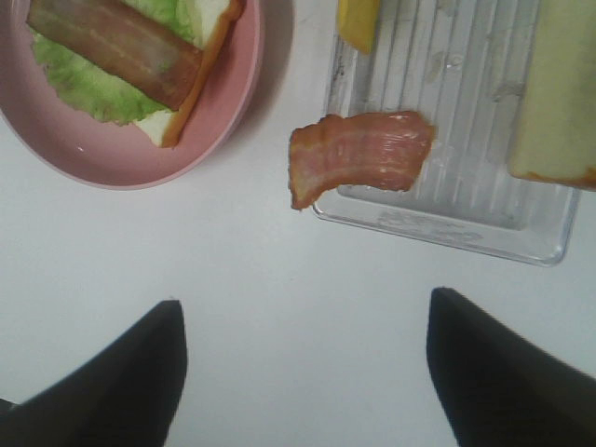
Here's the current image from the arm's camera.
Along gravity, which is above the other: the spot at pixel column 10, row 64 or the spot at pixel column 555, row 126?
the spot at pixel column 555, row 126
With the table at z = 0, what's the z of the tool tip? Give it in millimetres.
192 mm
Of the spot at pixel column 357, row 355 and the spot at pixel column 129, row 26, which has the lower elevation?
the spot at pixel column 357, row 355
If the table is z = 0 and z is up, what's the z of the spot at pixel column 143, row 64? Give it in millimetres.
34 mm
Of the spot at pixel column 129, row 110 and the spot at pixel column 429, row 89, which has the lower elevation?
the spot at pixel column 429, row 89
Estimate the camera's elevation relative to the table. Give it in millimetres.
303 mm
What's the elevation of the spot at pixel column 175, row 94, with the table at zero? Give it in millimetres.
37 mm
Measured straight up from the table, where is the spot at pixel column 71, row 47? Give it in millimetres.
31 mm
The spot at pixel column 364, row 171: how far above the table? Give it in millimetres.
15 mm
